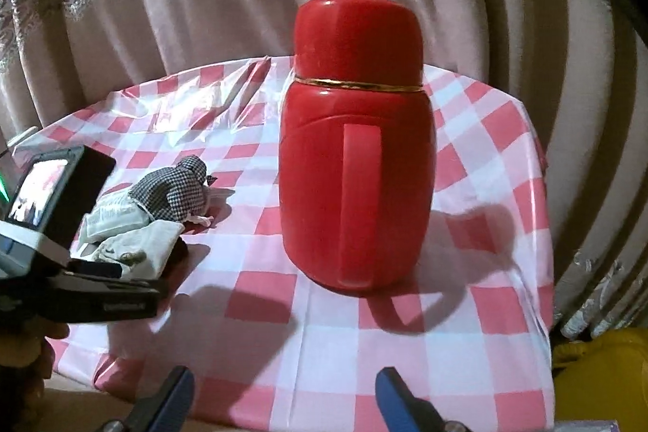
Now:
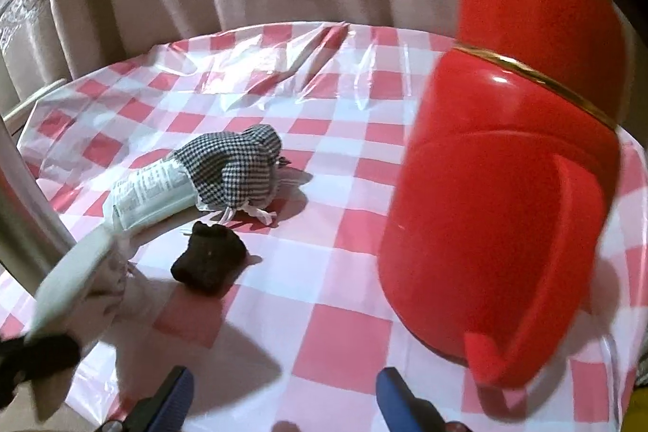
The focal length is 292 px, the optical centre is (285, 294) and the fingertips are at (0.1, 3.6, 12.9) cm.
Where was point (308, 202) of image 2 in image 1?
[236, 206]
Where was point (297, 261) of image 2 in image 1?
[227, 246]
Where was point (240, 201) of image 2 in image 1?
[184, 214]
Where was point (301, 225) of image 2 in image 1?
[232, 223]
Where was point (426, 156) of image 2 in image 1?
[284, 150]
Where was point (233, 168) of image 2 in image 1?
[174, 191]
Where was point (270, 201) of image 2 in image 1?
[207, 209]
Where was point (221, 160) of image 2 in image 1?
[164, 188]
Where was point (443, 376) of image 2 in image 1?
[340, 306]
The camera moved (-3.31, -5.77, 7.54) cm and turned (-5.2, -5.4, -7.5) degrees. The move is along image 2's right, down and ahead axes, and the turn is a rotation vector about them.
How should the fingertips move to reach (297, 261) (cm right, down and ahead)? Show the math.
In image 1: (227, 246)
Lens distortion: small
Corrected for the turn = (227, 246) rotated by (5.2, 5.4, 7.5) degrees = (263, 214)
Shift in y = 214 - 261 = -47 px
Pixels from centre = 214 - 294 = -80 px
Depth = (focal length · move down - pixels from centre · move ahead) / shift = (292 · (-5.77) - (-80) · 7.54) / (-47) = (-1684.84 - (-603.2)) / (-47) = -1081.64 / (-47) = 23.0 cm
Right of the camera = (x - centre x) · depth / focal length = (297 - 285) · 23.0 / 292 = 0.9 cm
Down from the camera = (y - centre y) · depth / focal length = (261 - 294) · 23.0 / 292 = -2.6 cm
Offset = (right, down, depth) - fingertips = (0.9, -2.6, 23.0) - (0.1, 3.6, 12.9) = (0.8, -6.2, 10.1) cm
Would closing now pinch that exact spot? no
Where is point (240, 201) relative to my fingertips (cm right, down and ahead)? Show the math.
In image 1: (184, 214)
Lens distortion: too large to triangulate
Depth ≈ 24.0 cm
Right of the camera ≈ -3.8 cm
Down from the camera ≈ -8.0 cm
Offset = (right, down, depth) - fingertips = (-3.8, -8.0, 24.0) - (0.1, 3.6, 12.9) = (-3.9, -11.6, 11.1) cm
Would closing now pinch that exact spot? no
